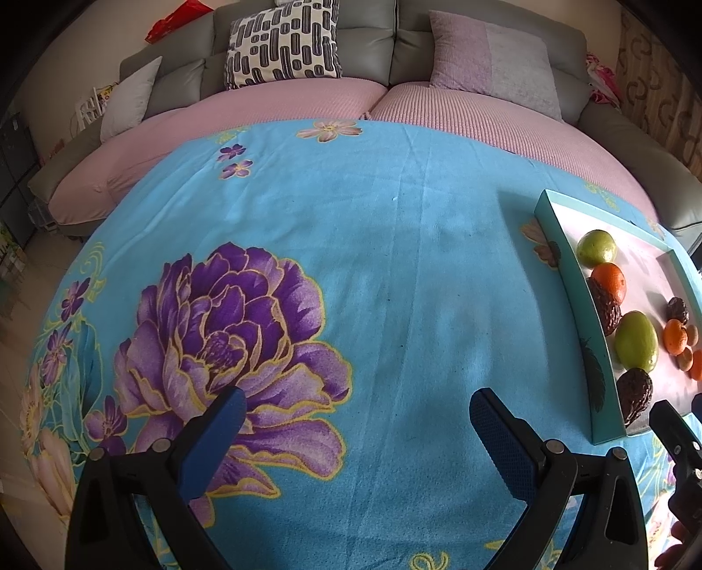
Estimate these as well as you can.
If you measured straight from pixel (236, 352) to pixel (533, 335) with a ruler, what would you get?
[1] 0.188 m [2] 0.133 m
1
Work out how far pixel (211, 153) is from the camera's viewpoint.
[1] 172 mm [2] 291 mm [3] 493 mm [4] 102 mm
2
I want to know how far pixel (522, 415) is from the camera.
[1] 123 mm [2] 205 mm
1
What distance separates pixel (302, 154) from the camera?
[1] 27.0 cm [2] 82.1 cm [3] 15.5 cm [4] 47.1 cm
1
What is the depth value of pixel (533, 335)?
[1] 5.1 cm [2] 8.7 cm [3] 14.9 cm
3
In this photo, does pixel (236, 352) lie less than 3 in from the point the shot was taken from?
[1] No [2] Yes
1
